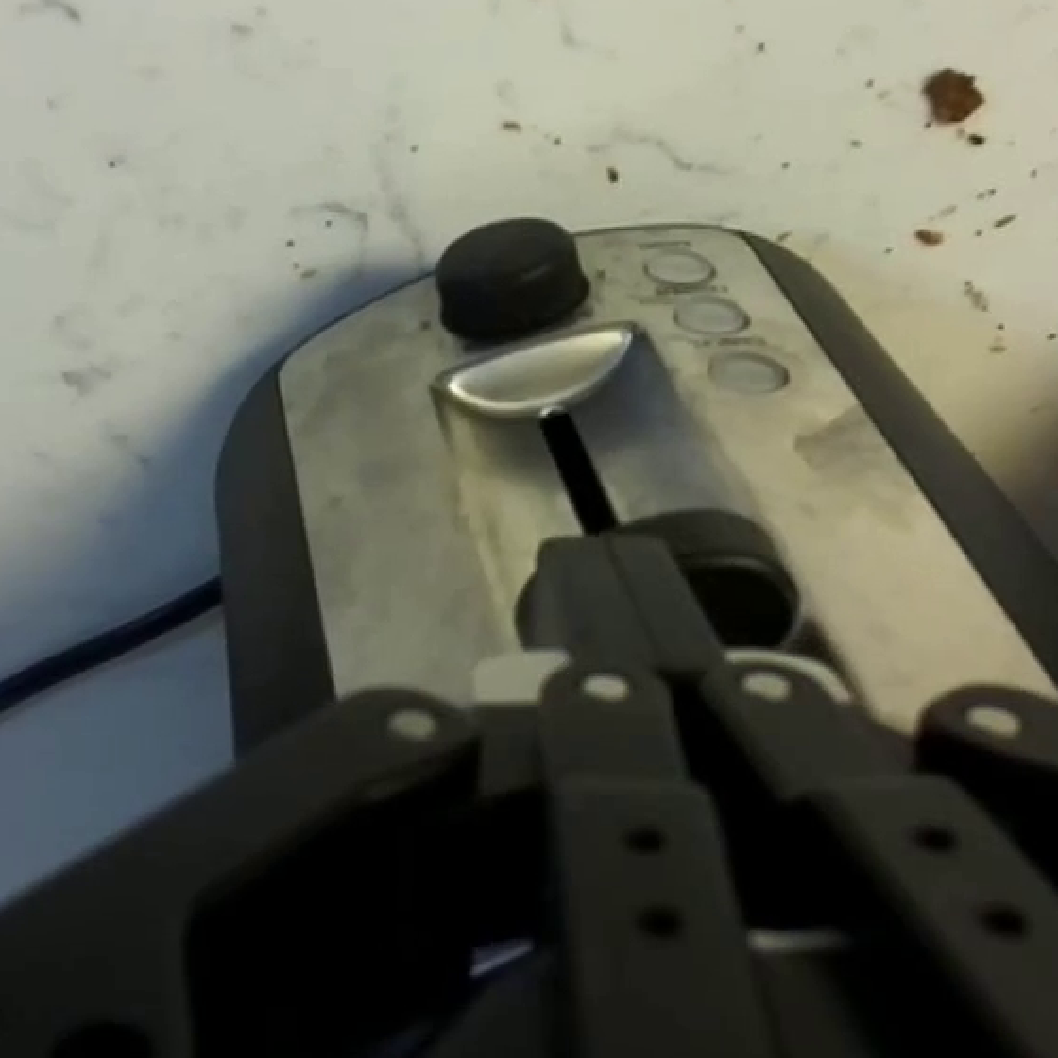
The true width of the stubby black dial is 2.7cm.
Between the stubby black dial and the round black knob, the one lying at greater depth is the stubby black dial.
From the lens, the half-round silvery lip is about 25.8cm away.
distance from the round black knob at pixel (758, 577) to the half-round silvery lip at pixel (541, 371) is roughly 8.2cm
